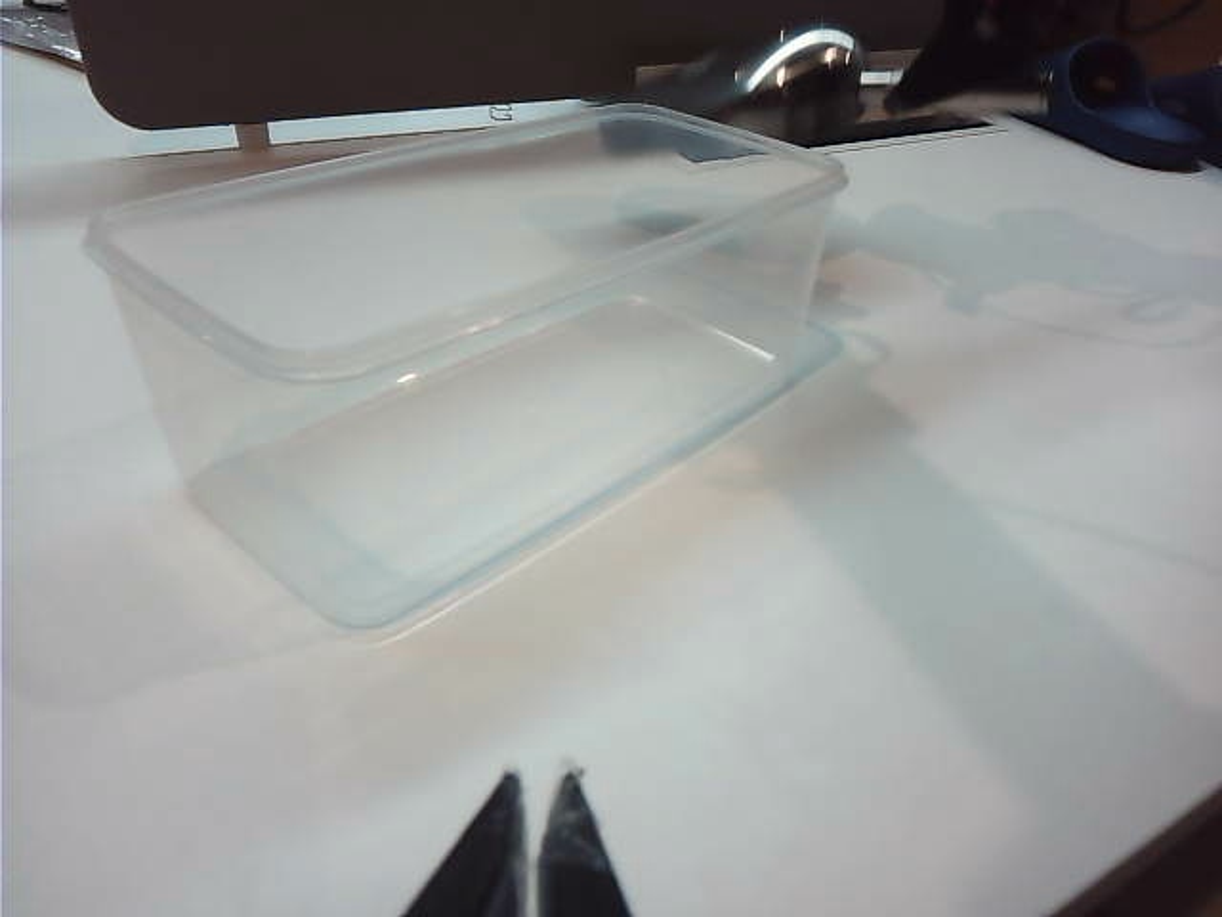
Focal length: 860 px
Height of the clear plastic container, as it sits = 103 millimeters
